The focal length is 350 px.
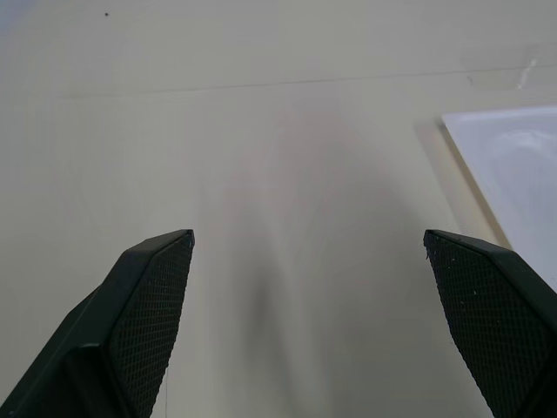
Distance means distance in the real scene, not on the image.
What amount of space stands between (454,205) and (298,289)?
0.10 m

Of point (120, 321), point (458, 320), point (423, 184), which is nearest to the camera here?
point (120, 321)

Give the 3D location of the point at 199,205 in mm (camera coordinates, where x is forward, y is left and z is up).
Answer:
(206, 47, 3)

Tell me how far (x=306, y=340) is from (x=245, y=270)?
48 millimetres

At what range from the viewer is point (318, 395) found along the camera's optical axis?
0.454ft

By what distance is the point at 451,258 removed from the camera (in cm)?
8.6

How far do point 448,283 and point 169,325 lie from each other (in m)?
0.07

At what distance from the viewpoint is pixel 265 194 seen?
208 millimetres

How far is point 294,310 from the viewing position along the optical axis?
0.537 ft

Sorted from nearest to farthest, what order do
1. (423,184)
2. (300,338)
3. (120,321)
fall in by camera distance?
(120,321) → (300,338) → (423,184)

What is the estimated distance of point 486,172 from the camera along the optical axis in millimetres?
208

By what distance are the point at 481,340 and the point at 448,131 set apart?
19.3 cm

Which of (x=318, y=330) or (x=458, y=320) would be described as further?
(x=318, y=330)

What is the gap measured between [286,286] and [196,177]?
3.70 inches

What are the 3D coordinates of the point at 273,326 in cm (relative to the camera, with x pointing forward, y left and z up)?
(16.0, 0.2, -5.4)

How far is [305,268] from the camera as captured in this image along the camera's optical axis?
17.6 centimetres

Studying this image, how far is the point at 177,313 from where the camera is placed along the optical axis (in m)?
0.09

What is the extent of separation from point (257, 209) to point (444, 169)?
0.392ft

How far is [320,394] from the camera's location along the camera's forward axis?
13.9cm

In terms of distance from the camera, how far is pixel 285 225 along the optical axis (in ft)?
0.64

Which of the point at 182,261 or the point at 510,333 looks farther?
the point at 182,261

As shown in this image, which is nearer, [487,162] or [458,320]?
[458,320]

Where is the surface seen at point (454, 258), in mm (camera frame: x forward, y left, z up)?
(85, -44, -12)
